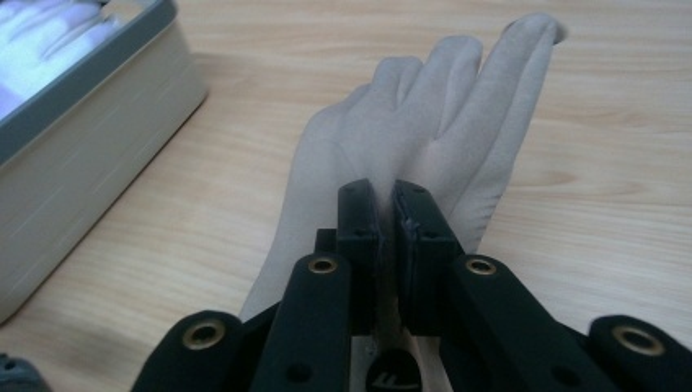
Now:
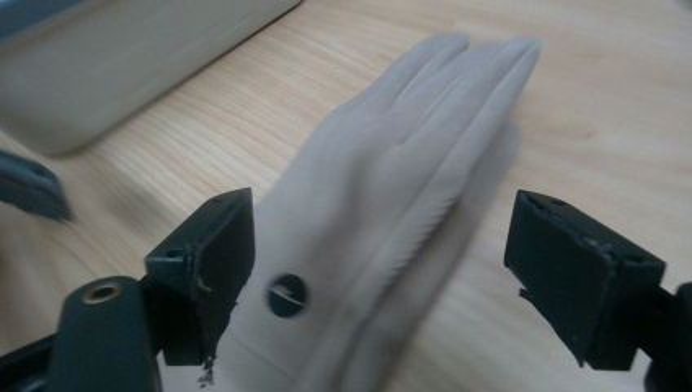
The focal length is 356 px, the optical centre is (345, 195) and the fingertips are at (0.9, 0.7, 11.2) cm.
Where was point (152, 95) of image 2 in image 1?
[80, 234]
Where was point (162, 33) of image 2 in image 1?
[78, 172]
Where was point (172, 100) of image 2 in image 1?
[102, 232]
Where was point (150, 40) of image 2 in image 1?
[68, 183]
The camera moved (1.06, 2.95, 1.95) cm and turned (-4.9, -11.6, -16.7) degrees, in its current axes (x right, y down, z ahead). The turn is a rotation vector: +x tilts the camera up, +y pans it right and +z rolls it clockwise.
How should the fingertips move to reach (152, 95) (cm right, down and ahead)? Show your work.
In image 1: (80, 234)
Lens distortion: small
Corrected for the turn = (80, 234) rotated by (4.9, 11.6, 16.7) degrees = (181, 142)
Parallax in y = 142 − 95 = 47 px
Pixels from centre = 142 − 195 = -53 px
Depth = (focal length × move down − pixels from centre × move ahead) ÷ parallax = (356 × 2.95 − (-53) × 1.95) ÷ 47 = (1050.2 − (-103.35)) ÷ 47 = 1153.55 ÷ 47 = 24.5 cm
Right of the camera = (x − centre x) × depth ÷ focal length = (152 − 345) × 24.5 ÷ 356 = -13.3 cm
Down from the camera = (y − centre y) × depth ÷ focal length = (95 − 195) × 24.5 ÷ 356 = -6.9 cm
Offset = (right, down, depth) − fingertips = (-13.3, -6.9, 24.5) − (0.9, 0.7, 11.2) = (-14.2, -7.6, 13.3) cm
Would closing now pinch that exact spot? no
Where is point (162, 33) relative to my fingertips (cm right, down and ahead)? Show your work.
In image 1: (78, 172)
Lens distortion: small
Corrected for the turn = (78, 172) rotated by (4.9, 11.6, 16.7) degrees = (192, 87)
Parallax in y = 87 − 33 = 54 px
Pixels from centre = 87 − 195 = -108 px
Depth = (focal length × move down − pixels from centre × move ahead) ÷ parallax = (356 × 2.95 − (-108) × 1.95) ÷ 54 = (1050.2 − (-210.6)) ÷ 54 = 1260.8 ÷ 54 = 23.3 cm
Right of the camera ≈ -12.1 cm
Down from the camera ≈ -10.7 cm
Offset = (right, down, depth) − fingertips = (-12.1, -10.7, 23.3) − (0.9, 0.7, 11.2) = (-13.0, -11.4, 12.1) cm
Would closing now pinch that exact spot? no
